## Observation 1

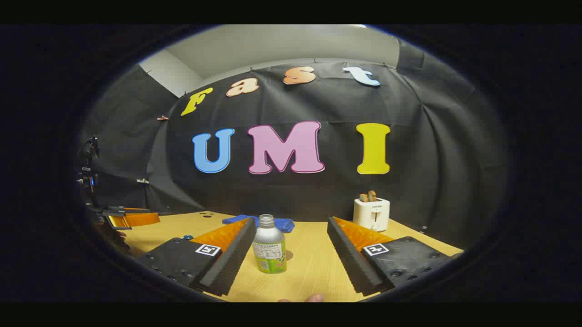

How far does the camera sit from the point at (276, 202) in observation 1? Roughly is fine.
approximately 32 inches
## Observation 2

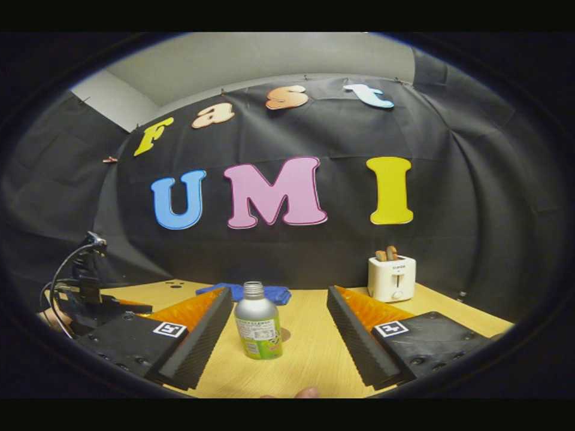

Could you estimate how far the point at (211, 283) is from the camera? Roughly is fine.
approximately 32 inches
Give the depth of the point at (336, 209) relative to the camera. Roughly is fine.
approximately 30 inches
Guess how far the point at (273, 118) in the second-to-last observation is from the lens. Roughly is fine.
approximately 32 inches
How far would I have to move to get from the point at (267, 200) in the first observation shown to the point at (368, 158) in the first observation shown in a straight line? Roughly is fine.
approximately 24 inches
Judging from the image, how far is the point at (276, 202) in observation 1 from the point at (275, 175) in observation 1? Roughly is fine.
approximately 7 inches
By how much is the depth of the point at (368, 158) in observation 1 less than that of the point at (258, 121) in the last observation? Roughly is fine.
6 inches
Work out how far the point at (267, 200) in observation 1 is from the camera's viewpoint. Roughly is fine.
approximately 32 inches
